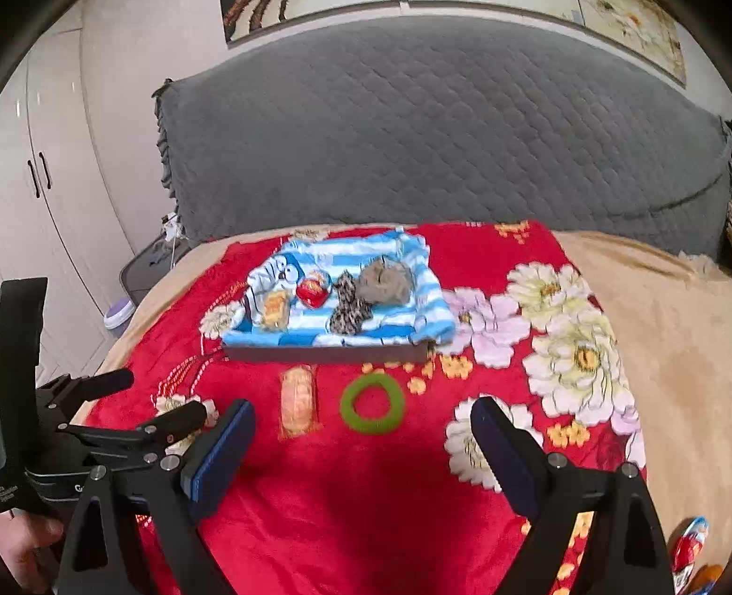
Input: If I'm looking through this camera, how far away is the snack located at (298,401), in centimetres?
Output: 31.1
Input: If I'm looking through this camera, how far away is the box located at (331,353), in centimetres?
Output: 36.9
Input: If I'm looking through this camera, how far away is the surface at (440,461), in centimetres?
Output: 24.6
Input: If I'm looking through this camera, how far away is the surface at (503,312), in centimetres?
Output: 39.2
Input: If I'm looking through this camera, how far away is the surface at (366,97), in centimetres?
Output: 58.9
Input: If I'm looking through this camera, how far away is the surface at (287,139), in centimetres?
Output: 66.9
